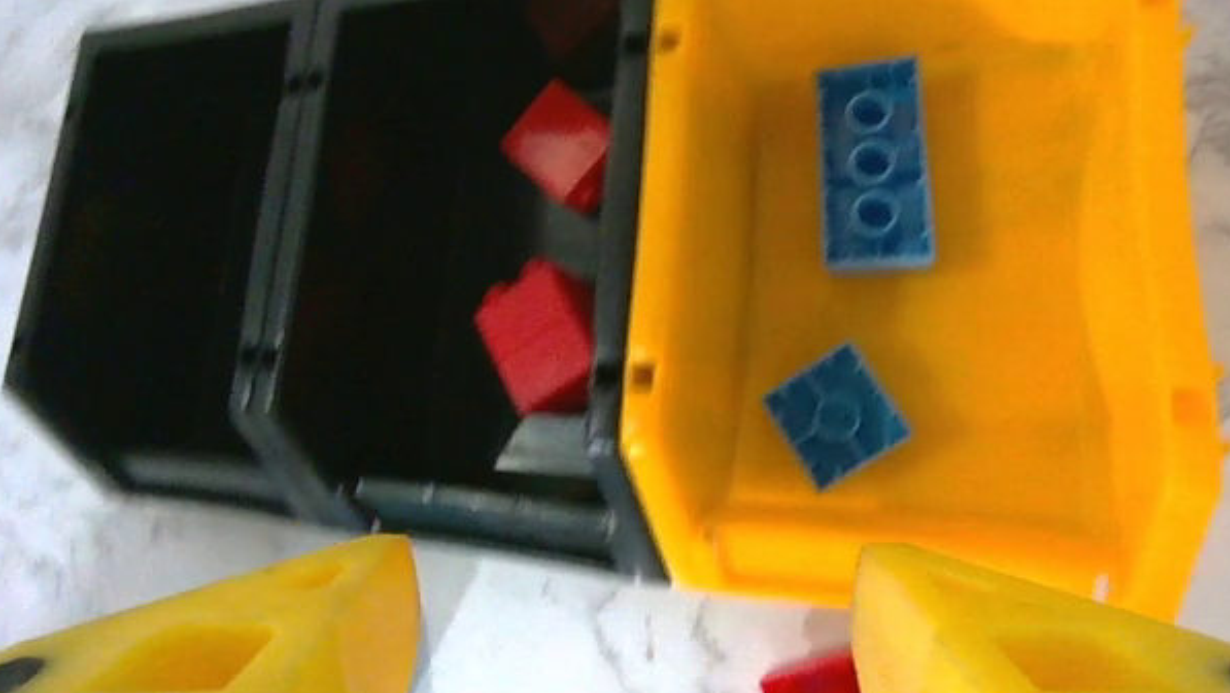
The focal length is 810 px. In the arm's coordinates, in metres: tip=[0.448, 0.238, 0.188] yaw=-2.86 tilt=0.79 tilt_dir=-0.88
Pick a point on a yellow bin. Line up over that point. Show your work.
Yellow bin: pixel (940, 285)
Going straight down, the gripper lands at: (823, 537)
Error right in the picture ≈ 0.033 m
Error up in the picture ≈ 0.073 m
Picture right, in the arm's axes = (cos(yaw), sin(yaw)) = (cos(-2.86), sin(-2.86)) = (-0.961, -0.278)
Picture up, in the arm's axes = (-sin(yaw), cos(yaw)) = (0.278, -0.961)
Move = error right × picture right + error up × picture up = 0.033 × (-0.961, -0.278) + 0.073 × (0.278, -0.961) = (-0.011, -0.079) m
New position = tip + move = (0.448, 0.238) + (-0.011, -0.079) = (0.437, 0.159) m
Length of the move = √((-0.011)² + (-0.079)²) = 0.080 m
Lined up before the move (within 0.02 m)? 0.080 ≥ 0.02, so no
